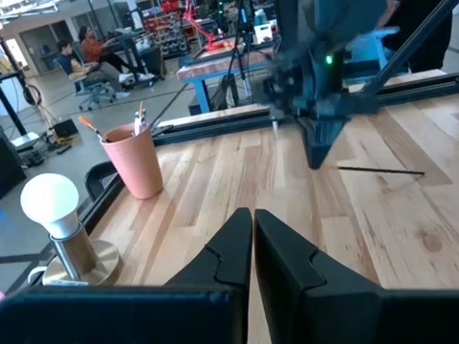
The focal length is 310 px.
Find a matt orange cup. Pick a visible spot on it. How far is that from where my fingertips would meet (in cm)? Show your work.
Where the fingertips would meet: at (253, 228), depth ≈ 11.0 cm
Matt orange cup: at (136, 160), depth ≈ 51.9 cm
Forward = object depth - fingertip depth = 51.9 - 11.0 = 40.9 cm
Right of the fingertips ≈ -15.8 cm
Down from the fingertips ≈ -4.3 cm
Distance = sqrt(forward^2 + right^2 + down^2) = sqrt(40.9^2 + (-15.8)^2 + (-4.3)^2) = 44.1 cm
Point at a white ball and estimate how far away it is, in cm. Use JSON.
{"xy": [50, 200], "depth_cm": 33.8}
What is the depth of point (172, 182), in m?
0.601
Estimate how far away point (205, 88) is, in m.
1.731
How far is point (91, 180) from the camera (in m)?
0.636
